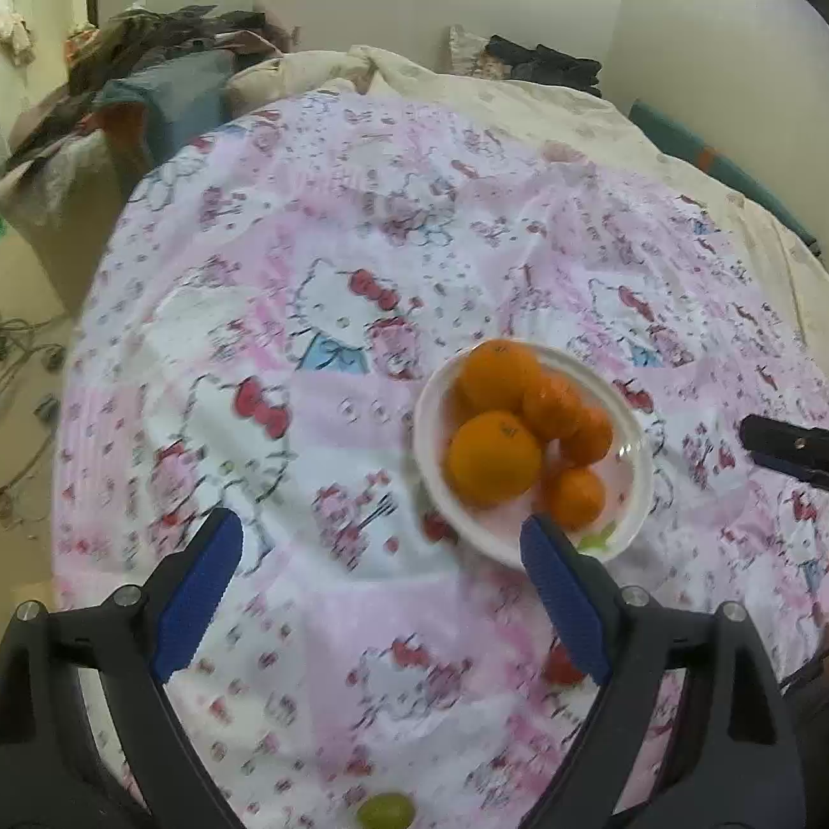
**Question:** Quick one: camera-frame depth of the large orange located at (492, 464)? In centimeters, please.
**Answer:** Approximately 23.4 cm

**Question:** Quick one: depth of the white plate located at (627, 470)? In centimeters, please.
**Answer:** Approximately 27.1 cm

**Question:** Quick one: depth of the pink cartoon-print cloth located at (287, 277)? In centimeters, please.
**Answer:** Approximately 33.3 cm

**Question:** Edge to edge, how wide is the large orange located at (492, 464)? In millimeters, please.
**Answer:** Approximately 61 mm

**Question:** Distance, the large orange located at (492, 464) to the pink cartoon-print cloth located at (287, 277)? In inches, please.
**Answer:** Approximately 9.3 in

